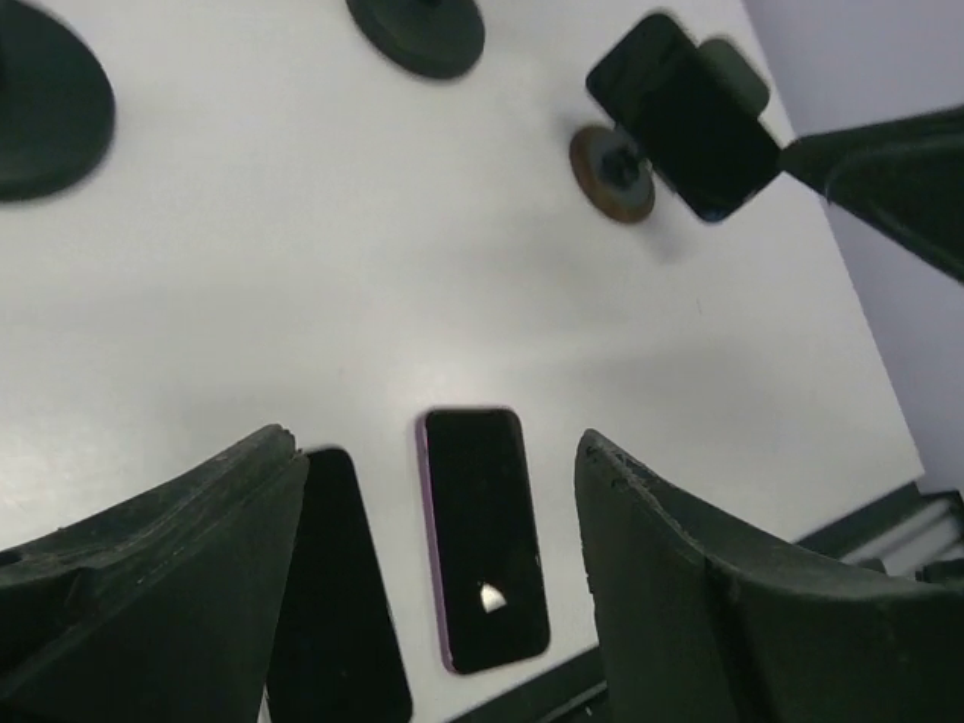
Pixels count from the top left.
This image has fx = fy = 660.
[request] How far does the hand need to go straight ahead to be even with the phone stand at <421, 28>, in m?
[reply] 0.394m.
[request] What lateral offset separates the phone stand at <421, 28> from the gripper's fingertips, in m?
[reply] 0.024m to the left.
